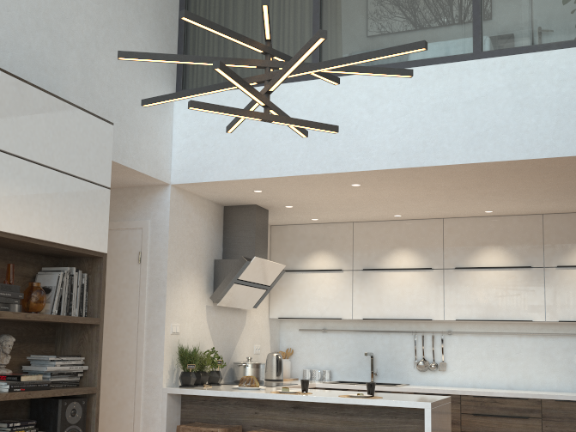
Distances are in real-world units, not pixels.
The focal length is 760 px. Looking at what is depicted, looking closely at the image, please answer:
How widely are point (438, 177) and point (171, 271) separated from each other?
211 centimetres

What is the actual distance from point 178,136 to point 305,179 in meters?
1.08

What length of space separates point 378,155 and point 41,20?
237cm

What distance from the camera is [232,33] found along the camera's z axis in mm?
2657

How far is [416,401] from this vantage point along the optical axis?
4.97m

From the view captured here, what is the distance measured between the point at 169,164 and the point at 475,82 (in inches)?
91.0

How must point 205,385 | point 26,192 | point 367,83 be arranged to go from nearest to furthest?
point 26,192 < point 367,83 < point 205,385

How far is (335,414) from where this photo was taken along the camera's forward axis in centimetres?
534

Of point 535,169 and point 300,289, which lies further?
point 300,289

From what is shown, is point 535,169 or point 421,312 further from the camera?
point 421,312

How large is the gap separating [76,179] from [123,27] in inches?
63.4

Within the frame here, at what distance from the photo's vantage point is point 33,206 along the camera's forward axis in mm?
3811

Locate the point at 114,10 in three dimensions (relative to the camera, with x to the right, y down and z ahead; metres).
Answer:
(-1.20, -1.42, 5.24)

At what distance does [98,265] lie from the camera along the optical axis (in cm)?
441

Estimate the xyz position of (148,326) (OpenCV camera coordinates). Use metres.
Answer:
(-1.06, 0.84, 5.73)

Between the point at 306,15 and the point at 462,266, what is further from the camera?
the point at 462,266

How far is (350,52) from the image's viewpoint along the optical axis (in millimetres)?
5564

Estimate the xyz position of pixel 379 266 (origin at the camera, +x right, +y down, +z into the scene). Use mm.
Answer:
(871, 485, 7315)

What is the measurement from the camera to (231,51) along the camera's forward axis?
5920 millimetres

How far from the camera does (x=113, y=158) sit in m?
5.14

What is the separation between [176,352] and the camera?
229 inches

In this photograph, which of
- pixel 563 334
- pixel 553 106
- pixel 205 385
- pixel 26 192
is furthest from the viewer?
pixel 563 334

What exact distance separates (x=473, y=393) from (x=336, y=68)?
461cm
